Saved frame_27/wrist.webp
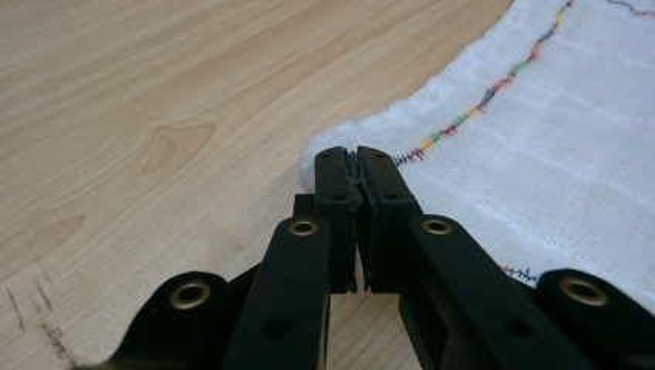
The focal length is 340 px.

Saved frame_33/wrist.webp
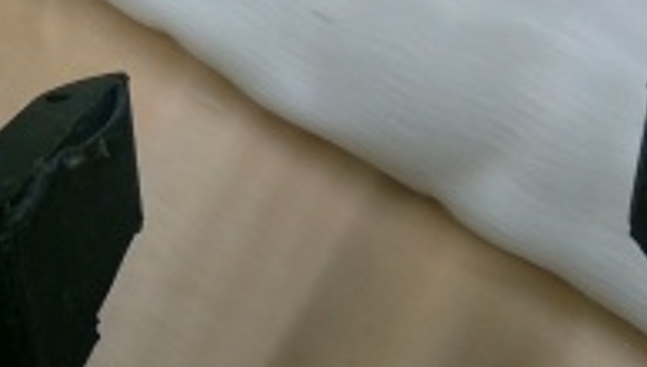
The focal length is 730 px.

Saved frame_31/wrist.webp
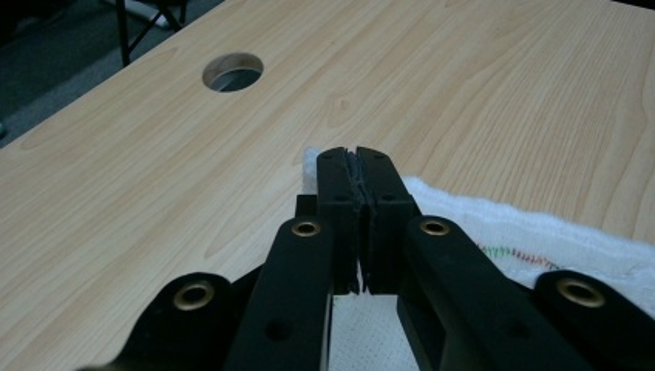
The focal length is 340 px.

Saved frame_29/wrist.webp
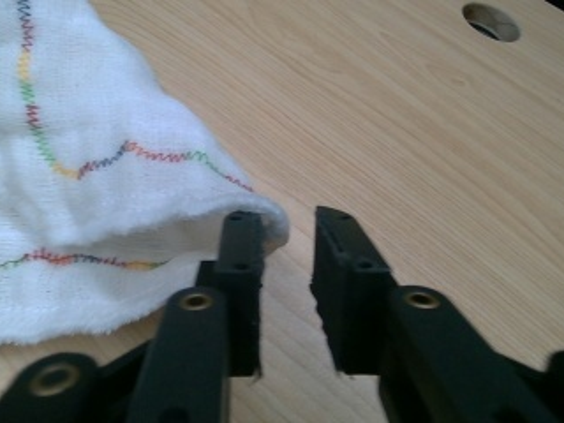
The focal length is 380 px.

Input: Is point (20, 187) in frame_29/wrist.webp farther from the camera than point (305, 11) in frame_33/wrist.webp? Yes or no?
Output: No
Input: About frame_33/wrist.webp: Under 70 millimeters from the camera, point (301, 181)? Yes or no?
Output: No
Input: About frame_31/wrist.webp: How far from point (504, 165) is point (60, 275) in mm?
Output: 262 millimeters
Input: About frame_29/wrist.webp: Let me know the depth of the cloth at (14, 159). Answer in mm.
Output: 134 millimeters
